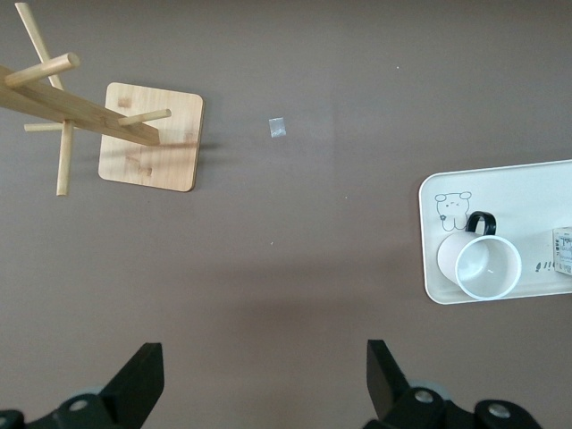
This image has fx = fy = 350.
Camera-to-cup at x=487, y=266 range? 573mm.
is the tray at x=527, y=197 closer than 900mm to the camera
Reply YES or NO. YES.
What's the distance to the small scrap at x=278, y=128 from the camera position? 567mm.
Compared with the point at x=286, y=100, is the point at x=38, y=96 farther from the camera? Reply YES or NO. NO.
For the log: distance between the cup at x=487, y=266 and the small scrap at x=278, y=128? 416mm.
